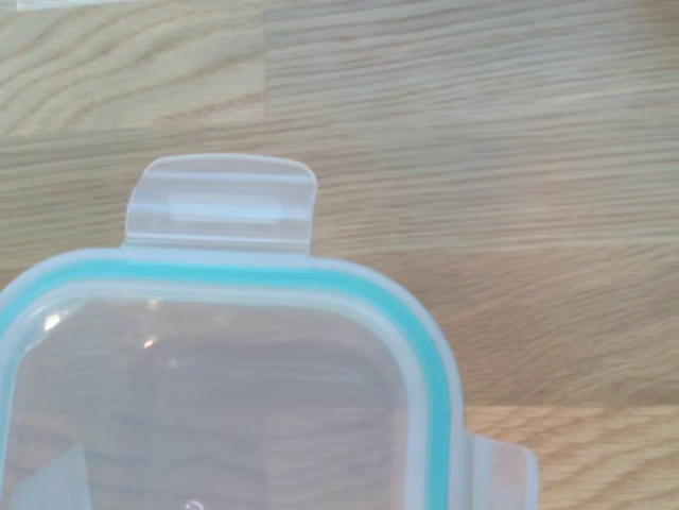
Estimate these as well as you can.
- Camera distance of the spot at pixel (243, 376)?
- 21.4 cm
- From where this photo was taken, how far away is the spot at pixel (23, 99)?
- 24.4 cm
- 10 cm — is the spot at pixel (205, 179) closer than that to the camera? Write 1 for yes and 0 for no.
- 0
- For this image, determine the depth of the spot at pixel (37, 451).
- 21.7 cm
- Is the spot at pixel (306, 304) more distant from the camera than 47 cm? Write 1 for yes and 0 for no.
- 0
